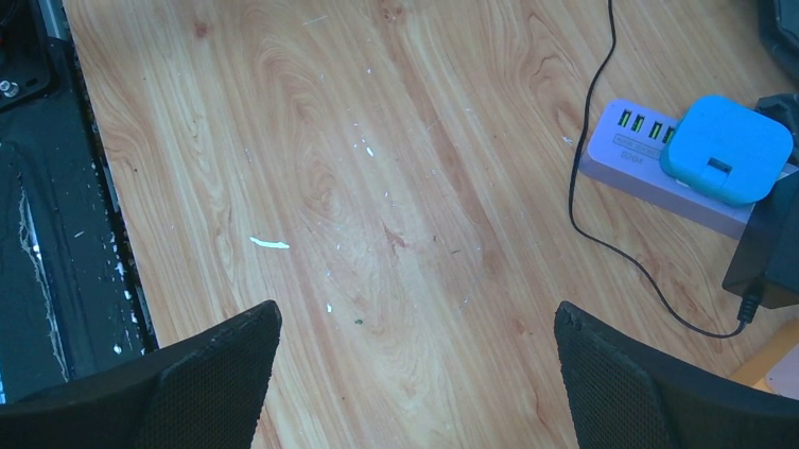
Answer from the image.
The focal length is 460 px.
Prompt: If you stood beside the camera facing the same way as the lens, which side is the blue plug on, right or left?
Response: right

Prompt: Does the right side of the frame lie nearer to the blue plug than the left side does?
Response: yes

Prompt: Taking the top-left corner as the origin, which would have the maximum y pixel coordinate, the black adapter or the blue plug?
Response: the black adapter

